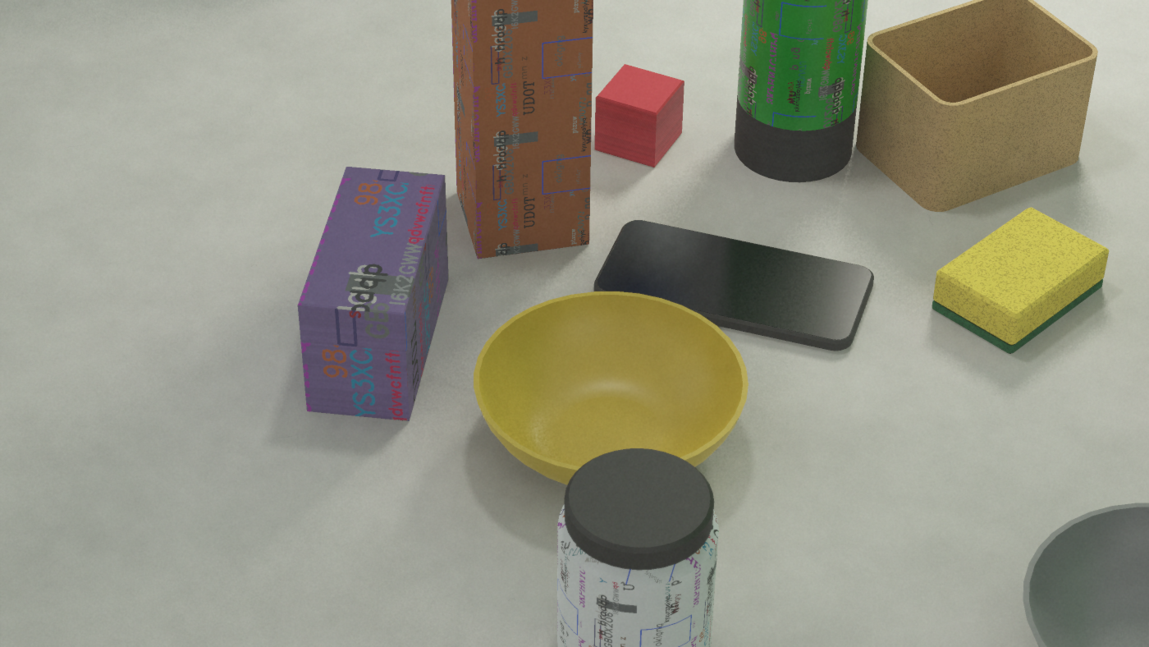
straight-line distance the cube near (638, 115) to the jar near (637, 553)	0.45 m
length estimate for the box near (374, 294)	0.15 m
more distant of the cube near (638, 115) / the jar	the cube
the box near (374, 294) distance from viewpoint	1.26 m
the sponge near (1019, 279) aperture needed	0.07 m
